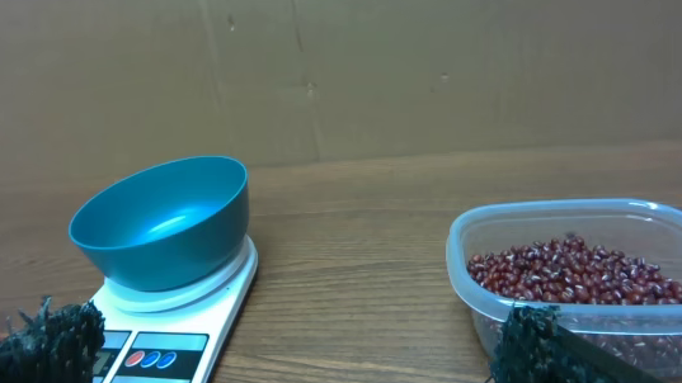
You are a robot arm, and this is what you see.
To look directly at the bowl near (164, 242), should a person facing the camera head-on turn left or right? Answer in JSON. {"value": "right"}
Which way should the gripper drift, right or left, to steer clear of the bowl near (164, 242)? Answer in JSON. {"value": "right"}
